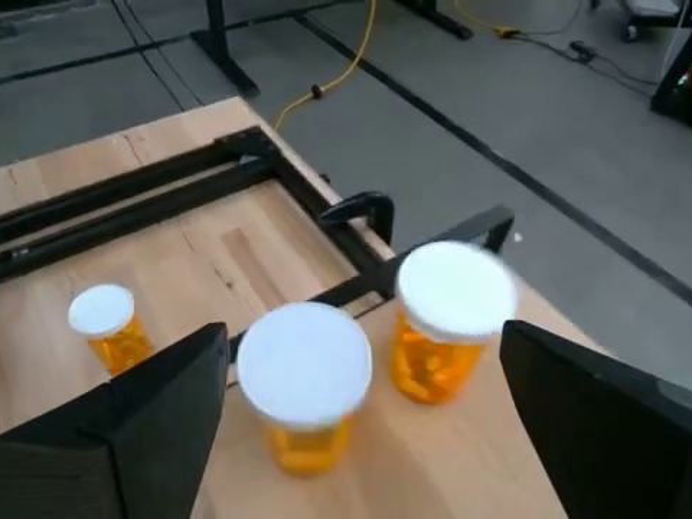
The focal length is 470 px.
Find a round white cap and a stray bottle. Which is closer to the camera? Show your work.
Round white cap: at (103, 307), depth ≈ 34.2 cm
Stray bottle: at (454, 281), depth ≈ 17.6 cm
Comparison: 17.6 < 34.2
Answer: stray bottle
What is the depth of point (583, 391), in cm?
7.8
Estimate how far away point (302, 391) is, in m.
0.146
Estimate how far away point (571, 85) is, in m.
2.357
